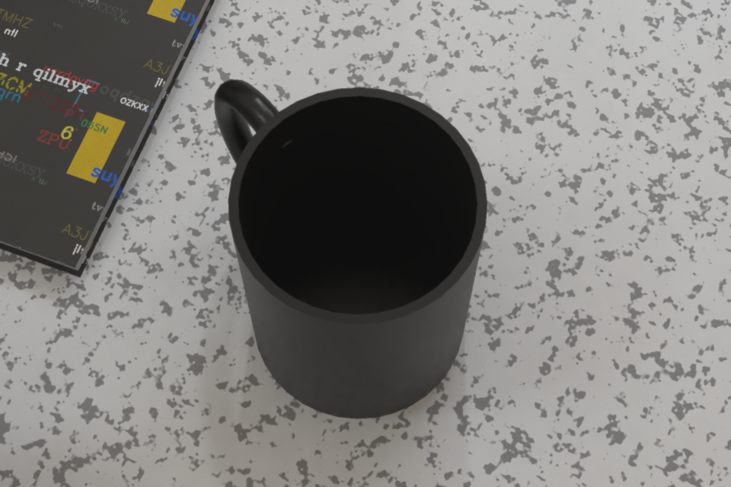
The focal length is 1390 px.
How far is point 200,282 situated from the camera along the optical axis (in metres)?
0.512

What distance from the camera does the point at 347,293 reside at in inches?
19.92

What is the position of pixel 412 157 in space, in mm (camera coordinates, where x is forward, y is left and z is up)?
(455, -15, 28)

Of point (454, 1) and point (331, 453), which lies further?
point (454, 1)

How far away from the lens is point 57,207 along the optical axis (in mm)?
511

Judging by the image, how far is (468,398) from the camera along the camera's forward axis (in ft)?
1.625

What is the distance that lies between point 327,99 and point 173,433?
14.0 cm

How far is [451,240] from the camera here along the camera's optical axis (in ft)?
1.570

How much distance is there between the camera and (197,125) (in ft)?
1.759

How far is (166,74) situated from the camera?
532mm

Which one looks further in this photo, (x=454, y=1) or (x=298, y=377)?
(x=454, y=1)

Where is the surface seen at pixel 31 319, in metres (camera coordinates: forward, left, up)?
(0.506, 0.121, -0.027)

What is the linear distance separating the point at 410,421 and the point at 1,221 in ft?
0.542

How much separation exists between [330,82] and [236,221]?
0.147 meters

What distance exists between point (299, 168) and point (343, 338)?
7.3 cm

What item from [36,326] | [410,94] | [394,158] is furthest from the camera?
[410,94]

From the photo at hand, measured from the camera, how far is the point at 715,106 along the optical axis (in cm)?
54.0

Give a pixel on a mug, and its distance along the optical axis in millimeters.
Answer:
(352, 242), 514 millimeters
